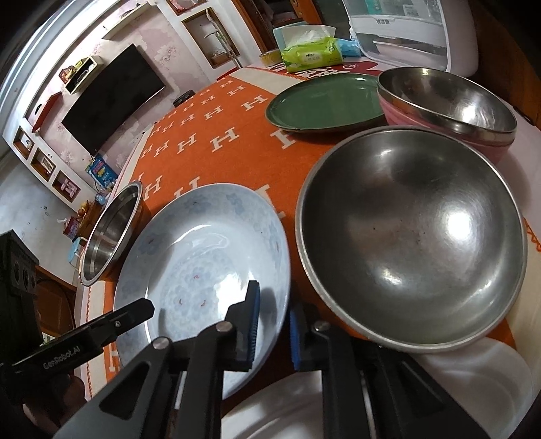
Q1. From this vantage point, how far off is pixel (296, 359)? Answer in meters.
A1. I'd say 0.064m.

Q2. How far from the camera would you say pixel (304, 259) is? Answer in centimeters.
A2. Looks like 7.4cm.

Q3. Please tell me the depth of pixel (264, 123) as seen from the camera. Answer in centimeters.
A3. Maybe 26.1cm.

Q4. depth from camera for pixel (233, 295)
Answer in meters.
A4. It's roughly 0.135m from the lens.

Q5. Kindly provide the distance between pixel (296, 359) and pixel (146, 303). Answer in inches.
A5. About 5.1in.

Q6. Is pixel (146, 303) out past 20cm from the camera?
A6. No.

